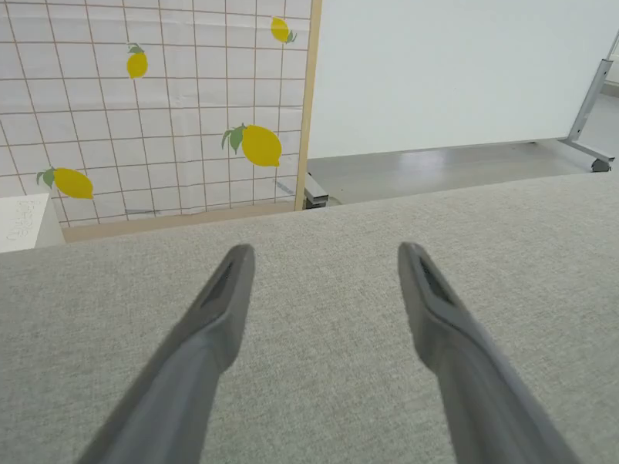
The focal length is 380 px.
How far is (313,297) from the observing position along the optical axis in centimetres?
18.9

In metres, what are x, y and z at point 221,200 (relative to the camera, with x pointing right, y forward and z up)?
(-0.180, 0.766, 0.067)

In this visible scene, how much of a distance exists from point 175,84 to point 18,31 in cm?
21.5

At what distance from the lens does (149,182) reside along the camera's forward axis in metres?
0.688

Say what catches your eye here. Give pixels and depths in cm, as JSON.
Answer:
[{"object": "lemon-print tiled screen", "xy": [50, 80], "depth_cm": 54.2}]

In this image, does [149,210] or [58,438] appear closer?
[58,438]

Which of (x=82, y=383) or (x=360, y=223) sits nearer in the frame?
(x=82, y=383)

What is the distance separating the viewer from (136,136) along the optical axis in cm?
63.4

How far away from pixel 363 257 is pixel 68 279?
0.518ft

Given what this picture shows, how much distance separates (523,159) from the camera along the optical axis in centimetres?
132.0

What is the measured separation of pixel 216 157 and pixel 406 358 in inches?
24.51

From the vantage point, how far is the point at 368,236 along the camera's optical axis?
0.247 meters

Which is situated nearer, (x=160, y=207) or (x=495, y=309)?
(x=495, y=309)

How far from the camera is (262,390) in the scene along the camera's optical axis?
14.2 centimetres

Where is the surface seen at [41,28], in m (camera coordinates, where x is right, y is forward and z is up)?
(-0.371, 0.502, 0.283)

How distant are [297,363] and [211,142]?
606 mm

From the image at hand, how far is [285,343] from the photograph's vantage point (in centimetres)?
16.2

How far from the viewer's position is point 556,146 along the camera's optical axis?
141.6 centimetres
